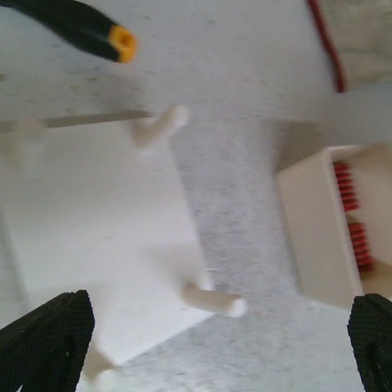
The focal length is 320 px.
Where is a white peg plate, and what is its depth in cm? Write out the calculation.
Pixel: (95, 219)
Opposite edges: (15, 269), (190, 215)
Apparent size = sqrt((190 - 15)^2 + (269 - 215)^2) = 183 px
Real size: about 12.0 cm
Distance from the camera = focal length * real size / apparent size = 320 * 12.0 / 183 = 21.0 cm
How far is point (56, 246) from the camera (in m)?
0.20
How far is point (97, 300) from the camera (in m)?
0.20
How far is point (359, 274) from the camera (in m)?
0.34
